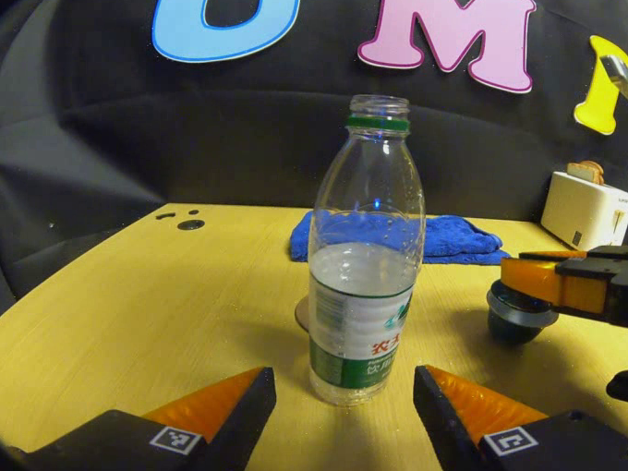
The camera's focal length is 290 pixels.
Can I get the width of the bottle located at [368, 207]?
Approx. 58 millimeters.
